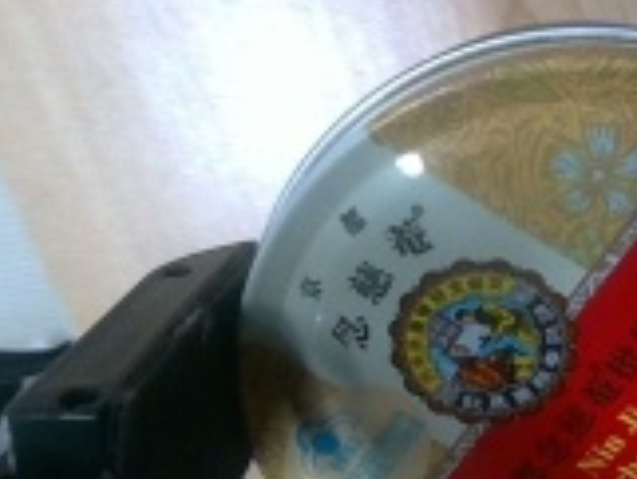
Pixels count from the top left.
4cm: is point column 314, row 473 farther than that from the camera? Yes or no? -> Yes.
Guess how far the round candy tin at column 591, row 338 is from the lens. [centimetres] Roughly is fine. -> About 8cm from the camera.
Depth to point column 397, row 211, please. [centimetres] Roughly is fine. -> The camera is 8cm from point column 397, row 211.
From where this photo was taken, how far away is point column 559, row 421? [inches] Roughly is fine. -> Approximately 3in.
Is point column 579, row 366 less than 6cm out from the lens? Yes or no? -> No.
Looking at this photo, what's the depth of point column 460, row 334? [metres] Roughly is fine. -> It's roughly 0.08m from the lens.
